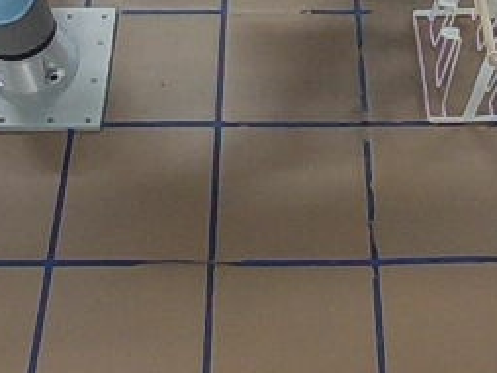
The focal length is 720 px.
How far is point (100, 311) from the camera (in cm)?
102.9
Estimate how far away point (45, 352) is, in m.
1.000
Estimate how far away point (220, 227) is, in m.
1.089
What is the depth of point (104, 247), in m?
1.077
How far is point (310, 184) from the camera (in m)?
1.127
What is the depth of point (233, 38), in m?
1.266
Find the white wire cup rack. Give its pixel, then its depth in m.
(456, 88), 1.196 m
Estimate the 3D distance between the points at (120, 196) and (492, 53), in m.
0.595
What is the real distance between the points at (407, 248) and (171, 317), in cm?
35.7
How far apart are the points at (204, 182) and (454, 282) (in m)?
0.406
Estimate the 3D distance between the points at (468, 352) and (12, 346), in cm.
63.1
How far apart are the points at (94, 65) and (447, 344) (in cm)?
72.4
